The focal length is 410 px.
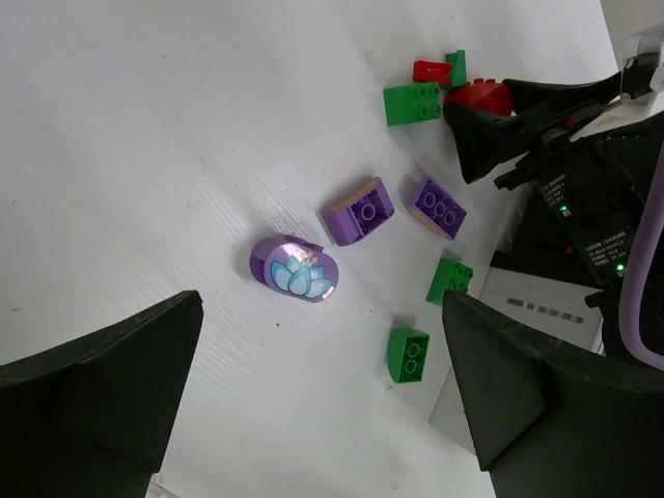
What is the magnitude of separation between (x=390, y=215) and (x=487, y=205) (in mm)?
153

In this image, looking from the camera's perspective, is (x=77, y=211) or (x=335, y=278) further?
(x=335, y=278)

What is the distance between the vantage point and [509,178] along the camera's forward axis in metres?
0.34

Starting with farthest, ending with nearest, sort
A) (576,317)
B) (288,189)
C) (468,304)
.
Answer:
(576,317) → (288,189) → (468,304)

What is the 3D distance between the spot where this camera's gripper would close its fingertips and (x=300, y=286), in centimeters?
15.3

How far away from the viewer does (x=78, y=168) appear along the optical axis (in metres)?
0.24

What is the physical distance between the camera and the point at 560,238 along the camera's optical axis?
40.2 cm

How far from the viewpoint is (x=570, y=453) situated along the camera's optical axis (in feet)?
0.23

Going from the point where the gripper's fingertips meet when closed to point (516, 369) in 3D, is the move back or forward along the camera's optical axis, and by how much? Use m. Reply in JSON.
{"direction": "back", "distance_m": 0.060}

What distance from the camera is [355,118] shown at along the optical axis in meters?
0.34

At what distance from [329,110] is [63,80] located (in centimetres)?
18.0

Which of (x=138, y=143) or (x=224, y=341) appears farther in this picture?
(x=224, y=341)

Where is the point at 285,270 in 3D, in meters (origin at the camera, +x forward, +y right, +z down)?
(0.293, -0.035, 0.011)

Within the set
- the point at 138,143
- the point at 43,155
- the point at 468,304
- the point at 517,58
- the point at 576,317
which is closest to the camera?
the point at 468,304

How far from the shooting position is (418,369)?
39.3 cm

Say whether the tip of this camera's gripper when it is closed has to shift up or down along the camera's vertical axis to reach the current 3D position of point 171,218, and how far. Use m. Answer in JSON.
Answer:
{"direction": "up", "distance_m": 0.041}

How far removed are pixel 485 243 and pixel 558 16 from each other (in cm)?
27.4

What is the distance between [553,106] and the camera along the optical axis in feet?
1.16

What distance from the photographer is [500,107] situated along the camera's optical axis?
378 mm

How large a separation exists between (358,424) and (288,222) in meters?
0.21

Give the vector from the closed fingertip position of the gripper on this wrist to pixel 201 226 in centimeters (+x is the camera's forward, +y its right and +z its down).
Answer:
(13.9, -8.9, -3.6)

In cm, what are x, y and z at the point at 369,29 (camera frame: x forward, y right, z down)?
(33.4, 2.9, -18.7)

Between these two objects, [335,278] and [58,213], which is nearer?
[58,213]

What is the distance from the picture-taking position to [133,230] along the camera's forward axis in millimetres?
266

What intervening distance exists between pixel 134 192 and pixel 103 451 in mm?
209

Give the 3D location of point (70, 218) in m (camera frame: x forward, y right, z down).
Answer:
(0.247, -0.163, -0.022)

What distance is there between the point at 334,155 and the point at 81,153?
0.18 meters
